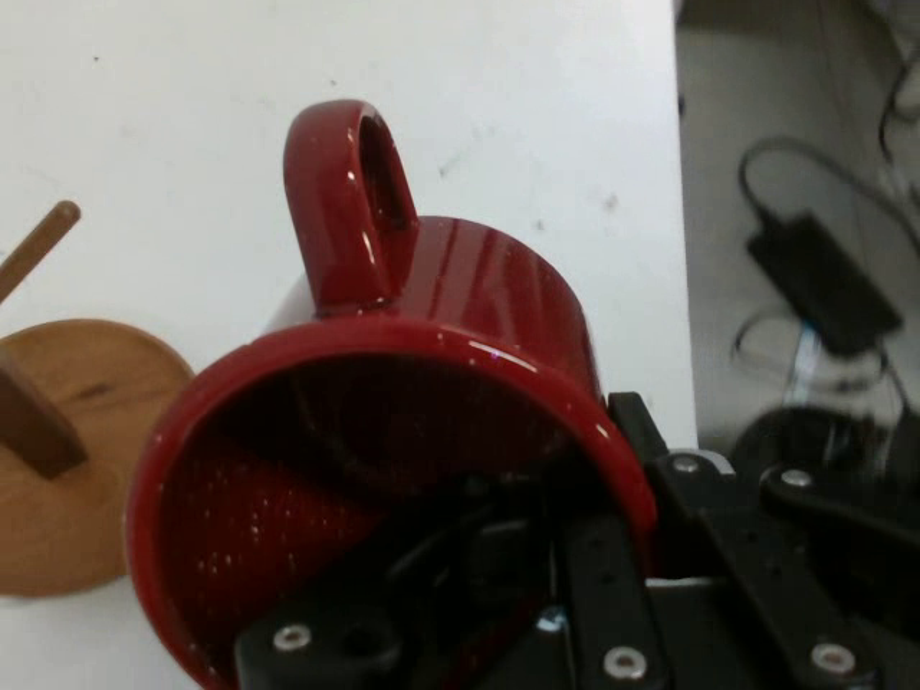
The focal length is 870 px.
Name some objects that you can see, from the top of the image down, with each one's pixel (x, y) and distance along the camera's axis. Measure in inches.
1. black power adapter: [850, 315], 43.8 in
2. wooden mug holder: [81, 398], 17.7 in

